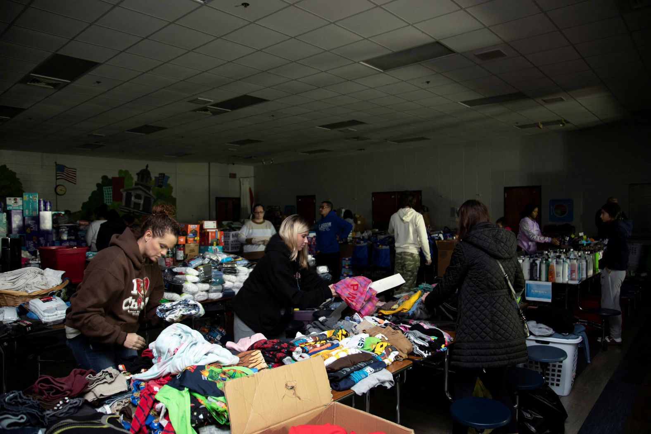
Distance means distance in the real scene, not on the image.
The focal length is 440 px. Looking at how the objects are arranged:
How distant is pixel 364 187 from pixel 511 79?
8309 millimetres

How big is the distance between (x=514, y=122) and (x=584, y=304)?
14.3 feet

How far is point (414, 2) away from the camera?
3.99 meters

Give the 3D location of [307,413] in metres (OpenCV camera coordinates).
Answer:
(-0.08, 0.81, 1.81)

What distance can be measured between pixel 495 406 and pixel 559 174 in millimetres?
9689

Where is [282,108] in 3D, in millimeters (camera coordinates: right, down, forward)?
(-774, -1968, 7957)

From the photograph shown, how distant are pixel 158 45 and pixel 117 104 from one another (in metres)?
3.01

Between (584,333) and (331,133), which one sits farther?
(331,133)

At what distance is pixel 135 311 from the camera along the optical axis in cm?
258

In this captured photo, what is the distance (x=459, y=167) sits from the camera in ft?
39.8

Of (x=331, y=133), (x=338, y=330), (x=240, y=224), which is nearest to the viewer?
(x=338, y=330)

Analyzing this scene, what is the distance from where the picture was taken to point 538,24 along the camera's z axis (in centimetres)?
443

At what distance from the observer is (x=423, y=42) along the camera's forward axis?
16.3 ft

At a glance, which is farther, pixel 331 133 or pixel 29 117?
pixel 331 133

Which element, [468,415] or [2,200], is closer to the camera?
[468,415]

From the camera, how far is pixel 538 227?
6.66m

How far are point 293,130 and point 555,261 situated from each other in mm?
6498

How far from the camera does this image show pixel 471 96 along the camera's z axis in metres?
7.18

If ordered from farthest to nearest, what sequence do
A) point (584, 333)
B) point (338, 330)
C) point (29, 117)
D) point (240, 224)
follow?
point (240, 224) → point (29, 117) → point (584, 333) → point (338, 330)

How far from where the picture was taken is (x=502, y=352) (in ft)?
8.50

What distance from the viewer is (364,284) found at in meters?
3.61

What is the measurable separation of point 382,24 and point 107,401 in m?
4.06

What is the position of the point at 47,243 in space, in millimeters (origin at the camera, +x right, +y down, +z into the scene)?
(-3765, 353, 5953)
